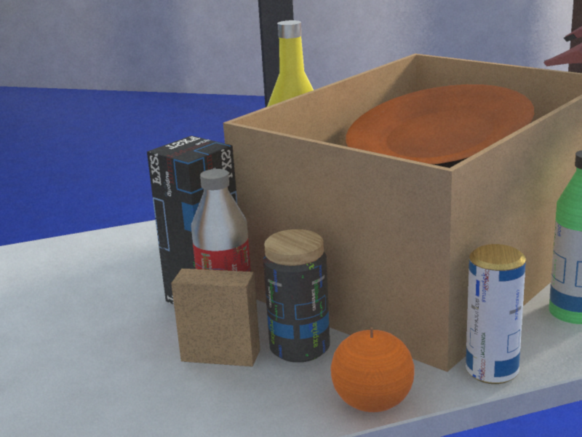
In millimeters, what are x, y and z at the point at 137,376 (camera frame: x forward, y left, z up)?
(900, 163, -167)

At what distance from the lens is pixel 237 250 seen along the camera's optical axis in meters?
0.919

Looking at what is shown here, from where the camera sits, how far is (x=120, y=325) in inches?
39.43

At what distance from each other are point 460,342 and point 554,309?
5.78 inches

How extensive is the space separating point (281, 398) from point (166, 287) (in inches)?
9.94

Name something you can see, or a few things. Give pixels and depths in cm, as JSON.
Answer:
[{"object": "box", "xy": [216, 317], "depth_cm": 89.0}, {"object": "jar", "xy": [297, 295], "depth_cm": 87.0}]

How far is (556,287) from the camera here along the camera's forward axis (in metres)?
0.954

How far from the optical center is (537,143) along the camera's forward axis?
36.32 inches

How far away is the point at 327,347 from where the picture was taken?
0.917m

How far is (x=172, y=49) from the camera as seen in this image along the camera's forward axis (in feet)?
15.197

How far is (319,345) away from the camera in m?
0.903

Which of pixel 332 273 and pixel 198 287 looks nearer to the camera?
pixel 198 287

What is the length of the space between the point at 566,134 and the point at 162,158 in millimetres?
462

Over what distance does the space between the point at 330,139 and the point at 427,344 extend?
351 mm

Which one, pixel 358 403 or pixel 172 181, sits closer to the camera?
pixel 358 403

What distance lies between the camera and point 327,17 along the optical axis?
4.285 m

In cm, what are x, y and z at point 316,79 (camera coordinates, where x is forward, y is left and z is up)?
(443.1, -13.4, 72.5)

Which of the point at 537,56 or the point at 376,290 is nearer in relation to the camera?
the point at 376,290
